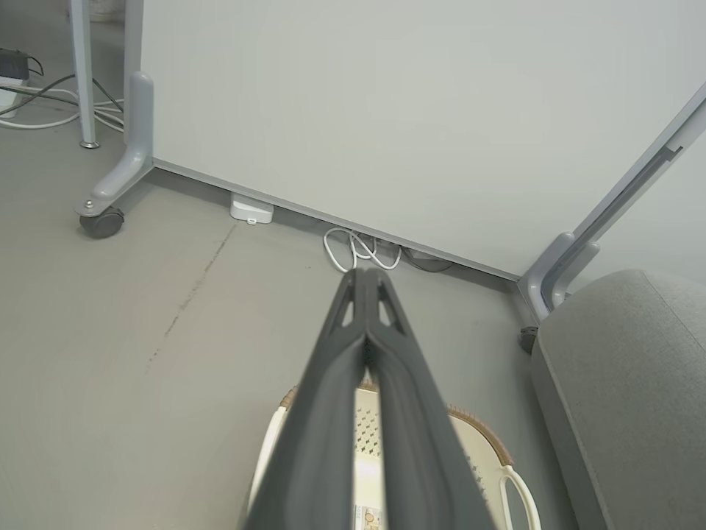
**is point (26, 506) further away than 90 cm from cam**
no

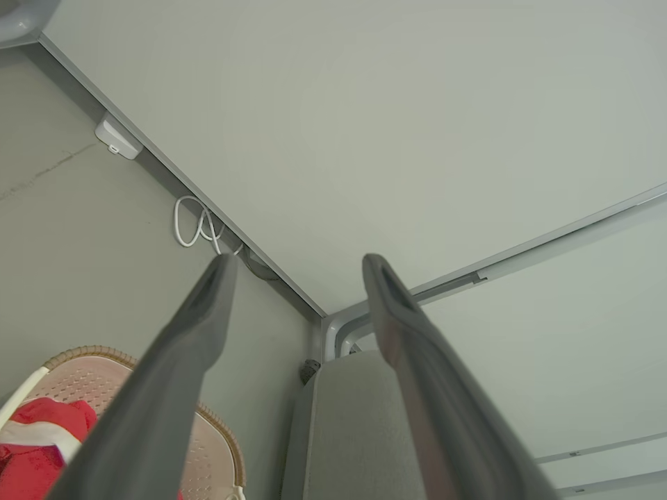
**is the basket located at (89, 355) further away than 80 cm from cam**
no

